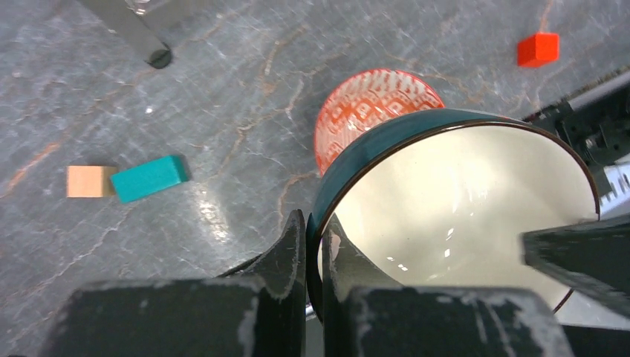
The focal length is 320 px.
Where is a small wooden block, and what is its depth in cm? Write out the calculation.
Pixel: (88, 178)
Edges: (92, 166), (92, 197)
Size in pixels = 197 - 166 = 31 px
Actual size: about 2.5 cm
Depth = focal length * actual size / size in pixels = 320 * 2.5 / 31 = 25.8 cm
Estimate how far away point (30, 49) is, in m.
0.267
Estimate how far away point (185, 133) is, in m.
0.286
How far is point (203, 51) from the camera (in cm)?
28.7
